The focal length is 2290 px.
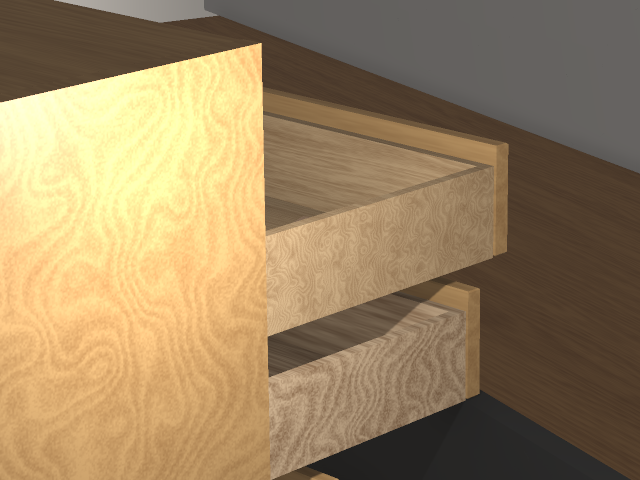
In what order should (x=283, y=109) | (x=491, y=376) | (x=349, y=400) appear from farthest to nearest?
(x=491, y=376) > (x=283, y=109) > (x=349, y=400)

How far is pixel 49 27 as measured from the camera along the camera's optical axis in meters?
1.355

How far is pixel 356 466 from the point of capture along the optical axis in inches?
67.27

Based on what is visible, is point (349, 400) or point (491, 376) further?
point (491, 376)

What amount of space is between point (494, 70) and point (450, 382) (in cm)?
400.7

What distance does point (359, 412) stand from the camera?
1472 mm

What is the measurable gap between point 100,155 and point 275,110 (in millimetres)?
432

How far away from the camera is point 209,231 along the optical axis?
1.307m

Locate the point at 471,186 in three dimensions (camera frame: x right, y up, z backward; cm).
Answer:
(9.9, 3.5, -150.6)

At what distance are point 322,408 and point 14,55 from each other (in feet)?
1.034

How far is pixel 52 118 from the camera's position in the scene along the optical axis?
1.207 m

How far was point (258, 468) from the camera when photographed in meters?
1.378

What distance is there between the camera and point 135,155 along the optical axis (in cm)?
125.5

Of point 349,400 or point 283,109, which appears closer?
point 349,400

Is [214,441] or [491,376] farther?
[491,376]

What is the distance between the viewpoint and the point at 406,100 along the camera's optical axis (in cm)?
571.2

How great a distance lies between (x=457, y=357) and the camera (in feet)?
5.026

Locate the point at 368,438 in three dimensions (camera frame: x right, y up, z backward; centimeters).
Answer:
(3.1, -12.8, -148.3)

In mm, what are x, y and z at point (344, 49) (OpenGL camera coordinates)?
(65, 507, -6103)

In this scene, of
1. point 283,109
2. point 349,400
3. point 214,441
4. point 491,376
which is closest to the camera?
point 214,441

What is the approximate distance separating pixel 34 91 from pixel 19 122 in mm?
21

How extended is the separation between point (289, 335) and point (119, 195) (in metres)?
0.415

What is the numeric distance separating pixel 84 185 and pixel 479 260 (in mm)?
378
